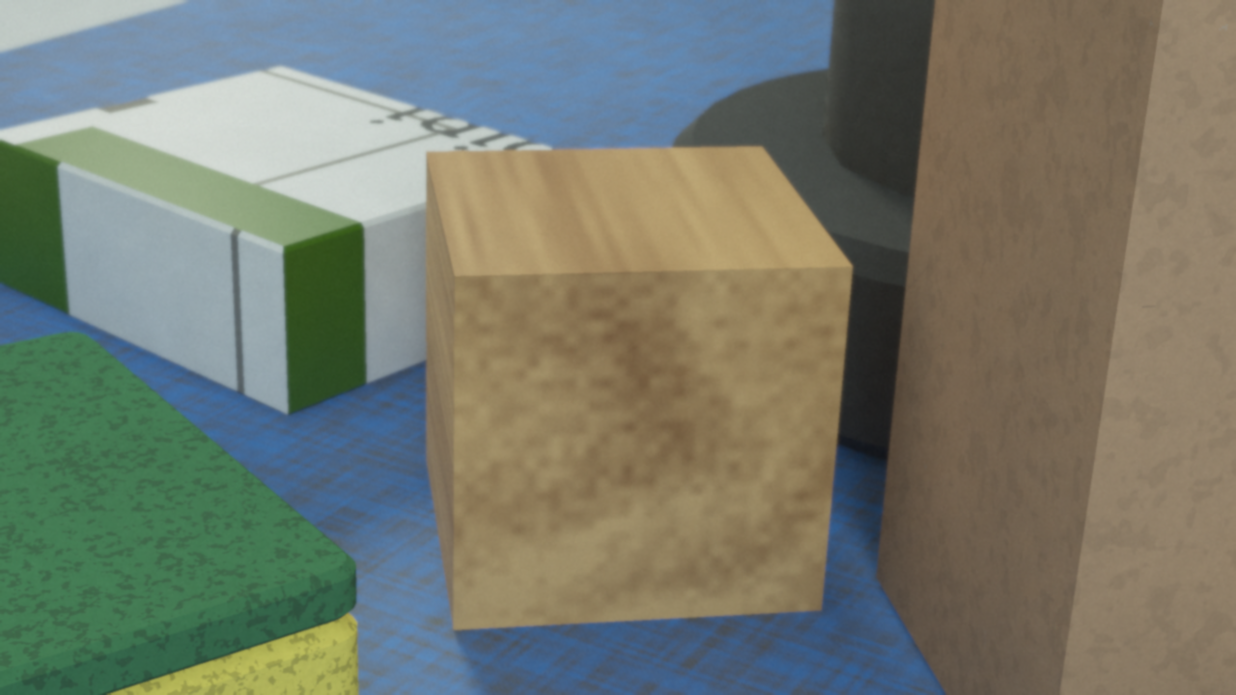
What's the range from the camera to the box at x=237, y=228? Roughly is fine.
31 centimeters

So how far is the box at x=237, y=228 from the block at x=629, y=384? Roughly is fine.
9 centimeters

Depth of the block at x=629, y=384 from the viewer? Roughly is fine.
25 centimeters

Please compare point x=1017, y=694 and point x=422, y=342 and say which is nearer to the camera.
point x=1017, y=694

